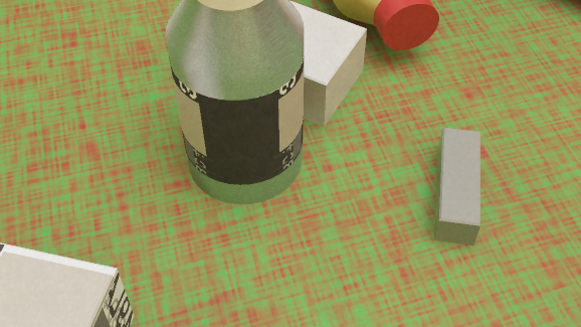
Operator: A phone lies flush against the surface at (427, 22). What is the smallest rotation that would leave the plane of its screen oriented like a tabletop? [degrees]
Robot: approx. 90 degrees
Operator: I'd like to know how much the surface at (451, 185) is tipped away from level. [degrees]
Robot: approx. 0 degrees
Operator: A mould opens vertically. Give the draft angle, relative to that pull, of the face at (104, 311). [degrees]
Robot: approx. 0 degrees
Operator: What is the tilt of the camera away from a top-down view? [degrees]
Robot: approx. 37 degrees
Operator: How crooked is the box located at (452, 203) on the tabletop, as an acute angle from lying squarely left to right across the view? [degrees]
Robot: approx. 80 degrees
